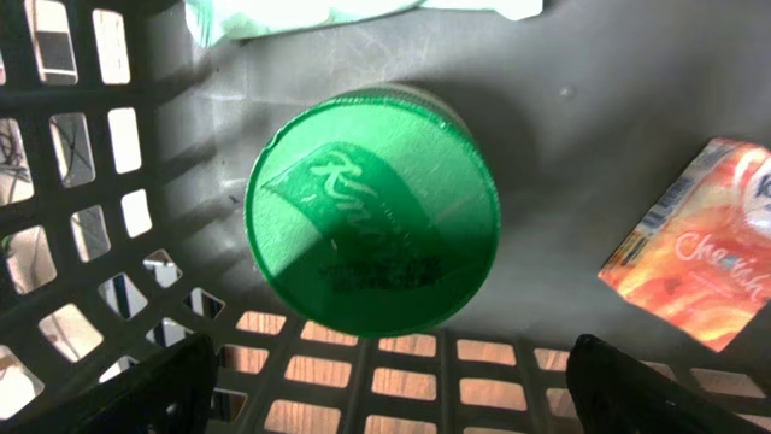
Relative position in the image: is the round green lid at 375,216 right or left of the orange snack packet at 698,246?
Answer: left
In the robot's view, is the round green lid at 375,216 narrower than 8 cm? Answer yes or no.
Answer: yes
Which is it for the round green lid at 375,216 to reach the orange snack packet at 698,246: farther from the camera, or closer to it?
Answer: farther
